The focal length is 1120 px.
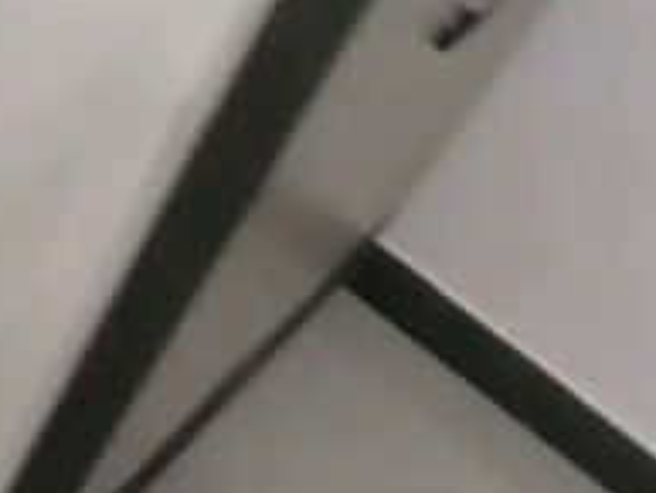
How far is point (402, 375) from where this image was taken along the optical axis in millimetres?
1386

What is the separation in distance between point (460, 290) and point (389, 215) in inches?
5.98

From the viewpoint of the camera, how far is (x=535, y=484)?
4.545 feet

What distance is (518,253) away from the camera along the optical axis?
4.544 ft

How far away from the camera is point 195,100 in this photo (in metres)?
0.398

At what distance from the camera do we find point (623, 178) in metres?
1.305

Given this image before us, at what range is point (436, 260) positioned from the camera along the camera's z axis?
143.0cm

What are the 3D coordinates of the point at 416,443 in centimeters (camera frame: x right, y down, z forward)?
(10.0, 23.2, 130.6)

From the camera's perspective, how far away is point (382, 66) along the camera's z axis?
68.0 centimetres

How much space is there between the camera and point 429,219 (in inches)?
55.71

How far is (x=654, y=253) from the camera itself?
1320 millimetres

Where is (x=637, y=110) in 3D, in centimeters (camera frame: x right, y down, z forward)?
(33.3, -14.8, 127.3)

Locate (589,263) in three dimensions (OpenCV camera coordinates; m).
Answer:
(0.304, 0.021, 1.354)

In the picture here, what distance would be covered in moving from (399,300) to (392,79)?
29.32 inches
